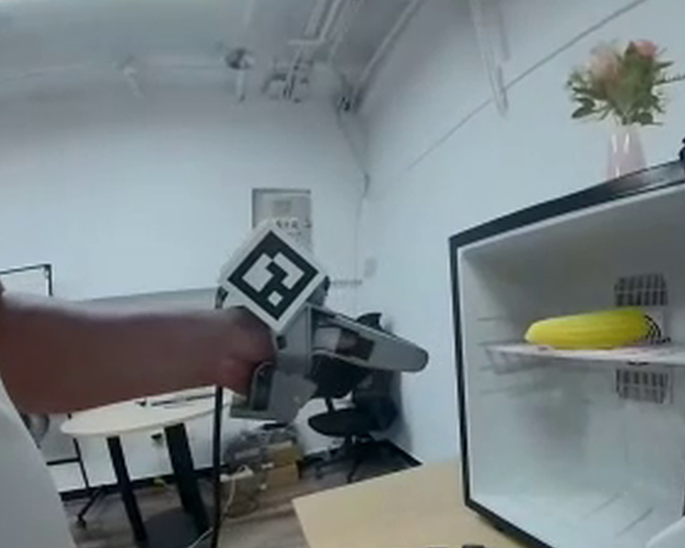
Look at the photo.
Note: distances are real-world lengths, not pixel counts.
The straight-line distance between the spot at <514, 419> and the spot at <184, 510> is 94.7 inches.
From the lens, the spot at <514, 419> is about 21.1 inches away.
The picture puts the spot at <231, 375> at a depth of 12.9 inches.
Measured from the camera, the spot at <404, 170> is 94.2 inches away.
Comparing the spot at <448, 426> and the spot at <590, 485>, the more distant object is the spot at <448, 426>.
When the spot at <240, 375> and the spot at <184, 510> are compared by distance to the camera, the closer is the spot at <240, 375>.
